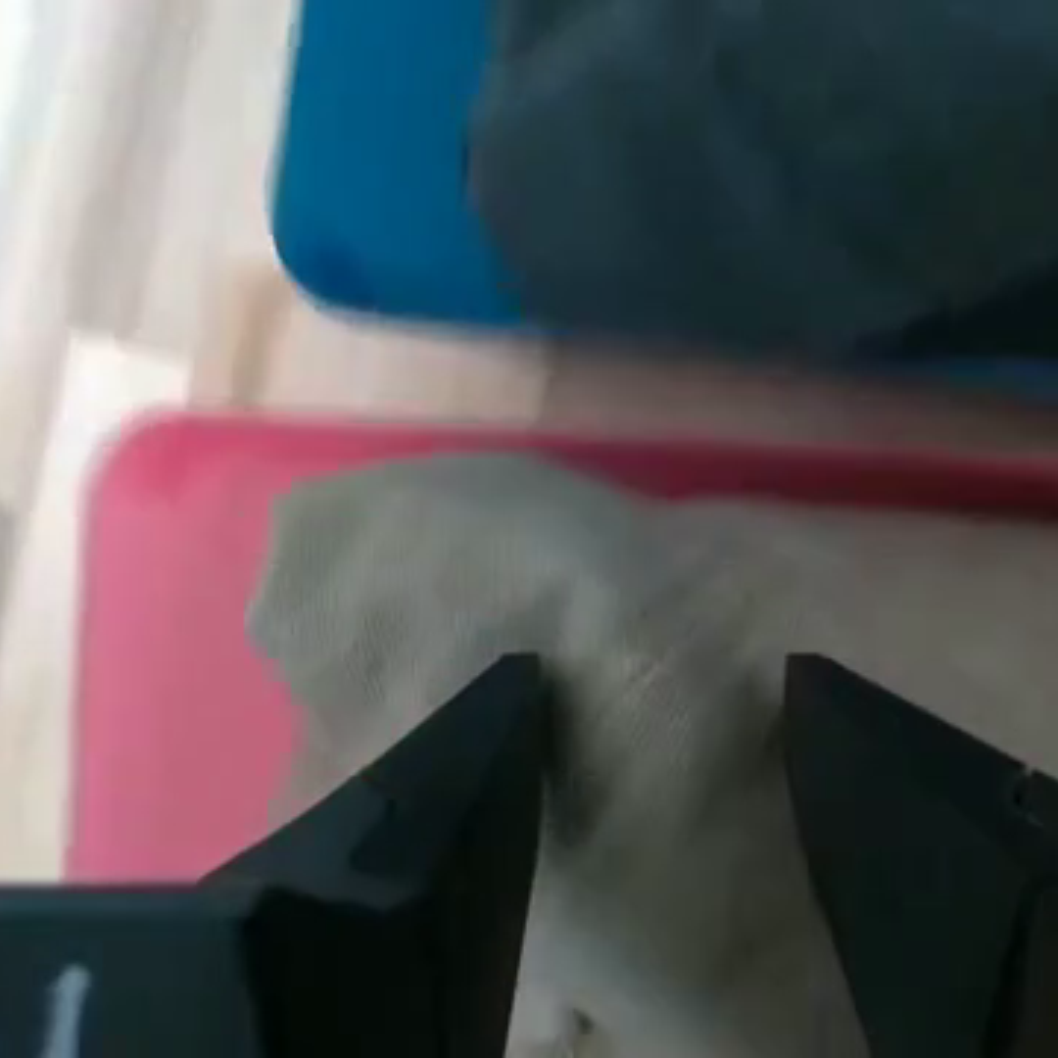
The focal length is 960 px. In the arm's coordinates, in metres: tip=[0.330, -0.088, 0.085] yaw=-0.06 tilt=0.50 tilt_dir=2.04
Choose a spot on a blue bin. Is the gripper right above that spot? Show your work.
Blue bin: pixel (371, 177)
Going straight down, the gripper lands at: (678, 697)
Offset right in the picture ≈ -0.060 m
Offset up in the picture ≈ 0.089 m
Picture right, in the arm's axes = (cos(yaw), sin(yaw)) = (cos(-0.06), sin(-0.06)) = (0.998, -0.060)
Picture up, in the arm's axes = (-sin(yaw), cos(yaw)) = (0.060, 0.998)
Move = offset right · picture right + offset up · picture up = -0.060 · (0.998, -0.060) + 0.089 · (0.060, 0.998) = (-0.055, 0.092) m
New position = tip + move = (0.330, -0.088) + (-0.055, 0.092) = (0.275, 0.004) m
Length of the move = √((-0.055)² + 0.092²) = 0.107 m
Lined up (within 0.02 m)? 0.107 ≥ 0.02, so no
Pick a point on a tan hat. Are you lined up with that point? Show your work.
Tan hat: pixel (662, 592)
Going straight down, the gripper lands at: (678, 697)
Offset right in the picture ≈ -0.003 m
Offset up in the picture ≈ 0.014 m
Picture right, in the arm's axes = (cos(yaw), sin(yaw)) = (cos(-0.06), sin(-0.06)) = (0.998, -0.060)
Picture up, in the arm's axes = (-sin(yaw), cos(yaw)) = (0.060, 0.998)
Move = offset right · picture right + offset up · picture up = -0.003 · (0.998, -0.060) + 0.014 · (0.060, 0.998) = (-0.002, 0.014) m
New position = tip + move = (0.330, -0.088) + (-0.002, 0.014) = (0.328, -0.074) m
Length of the move = √((-0.002)² + 0.014²) = 0.014 m
Lined up (within 0.02 m)? 0.014 < 0.02, so yes
